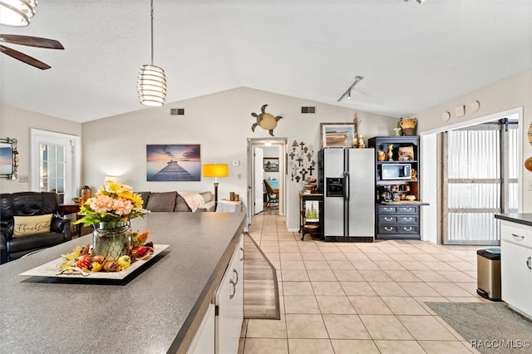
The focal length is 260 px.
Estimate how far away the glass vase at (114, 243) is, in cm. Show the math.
Opposite edges: (92, 240), (131, 240)
Real span ≈ 16.0 cm
Apparent span = 131 - 92 = 39 px
Depth = focal length · real span / apparent span = 260 · 16.0 / 39 = 106.7 cm
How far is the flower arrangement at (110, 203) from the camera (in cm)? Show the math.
Opposite edges: (74, 223), (147, 211)
Real span ≈ 30.3 cm
Apparent span = √((147 - 74)² + (223 - 211)²) = 74 px
Depth = focal length · real span / apparent span = 260 · 30.3 / 74 = 106.5 cm
